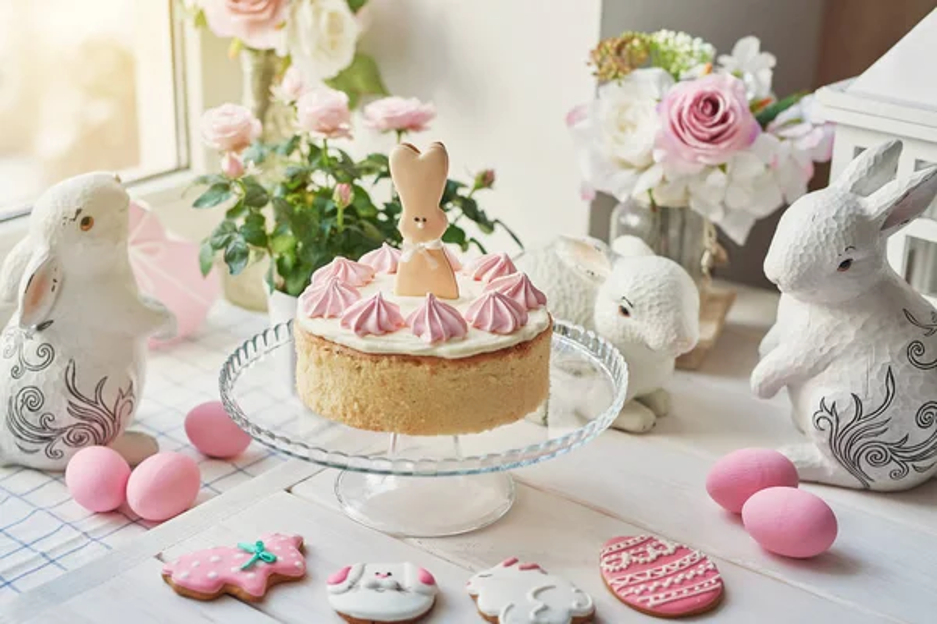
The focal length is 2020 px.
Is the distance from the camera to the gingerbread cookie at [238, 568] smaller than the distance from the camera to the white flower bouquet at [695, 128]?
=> yes
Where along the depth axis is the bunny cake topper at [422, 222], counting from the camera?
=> 137.1 cm
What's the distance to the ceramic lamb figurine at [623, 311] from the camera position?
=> 147.9 cm
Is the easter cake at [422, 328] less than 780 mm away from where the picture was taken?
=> no
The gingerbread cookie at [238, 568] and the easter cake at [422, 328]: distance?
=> 19.5 cm
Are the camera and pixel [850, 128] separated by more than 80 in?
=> no
